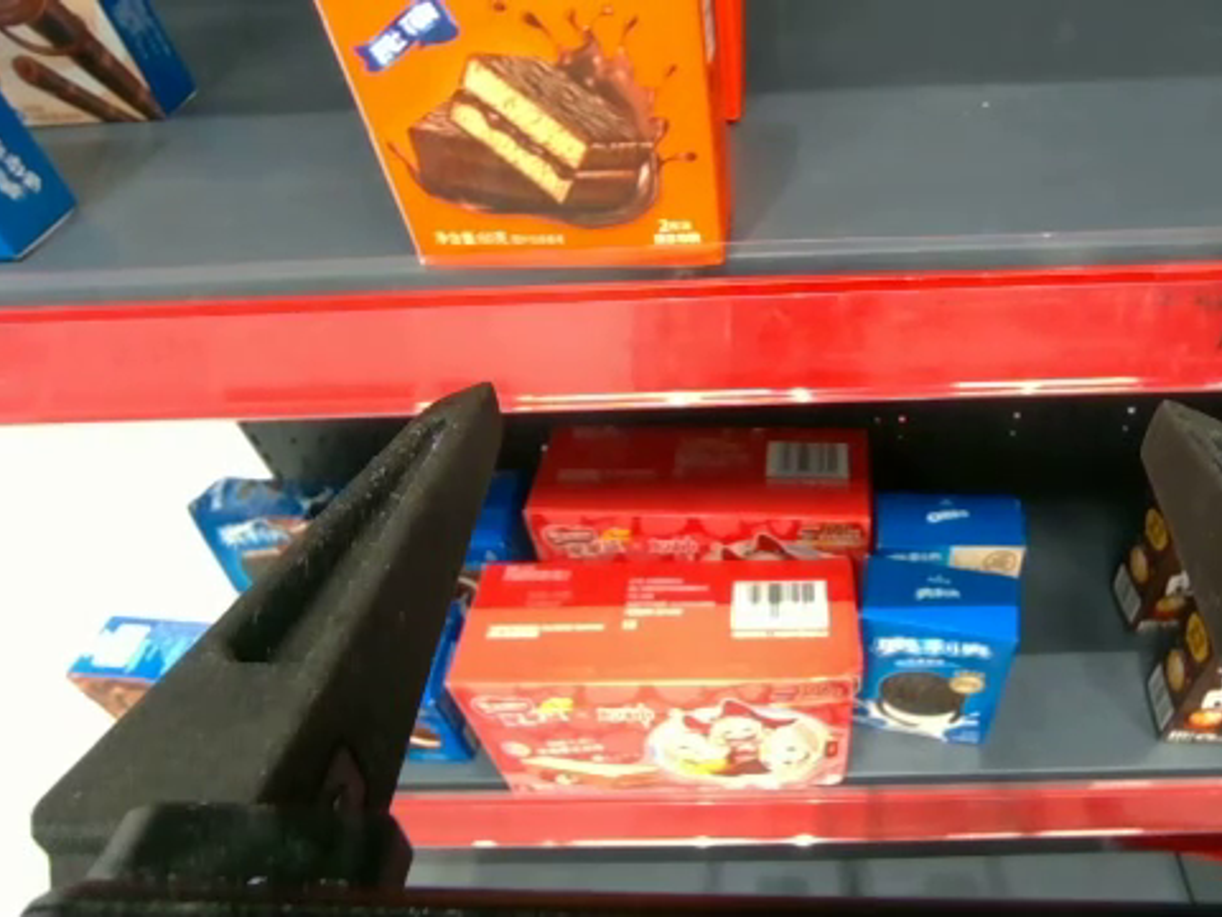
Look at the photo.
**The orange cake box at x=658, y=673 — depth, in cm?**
About 46.8 cm.

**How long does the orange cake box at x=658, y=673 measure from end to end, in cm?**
close to 22.2 cm

